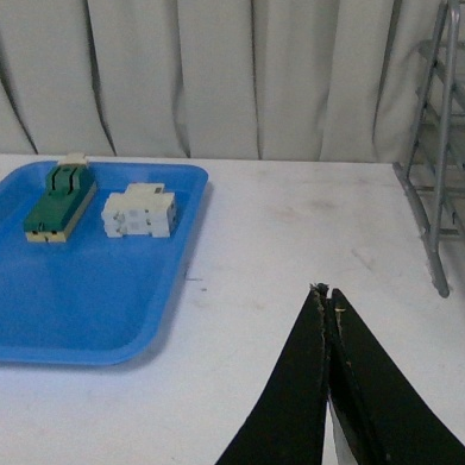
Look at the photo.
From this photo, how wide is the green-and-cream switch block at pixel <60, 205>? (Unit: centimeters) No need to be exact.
5 centimeters.
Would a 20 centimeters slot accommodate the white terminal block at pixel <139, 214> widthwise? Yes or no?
Yes.
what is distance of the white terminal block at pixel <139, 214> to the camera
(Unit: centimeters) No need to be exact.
54 centimeters.
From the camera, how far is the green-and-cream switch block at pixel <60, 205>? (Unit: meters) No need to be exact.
0.56 meters.
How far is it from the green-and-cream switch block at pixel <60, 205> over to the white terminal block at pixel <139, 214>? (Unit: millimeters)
102 millimeters.
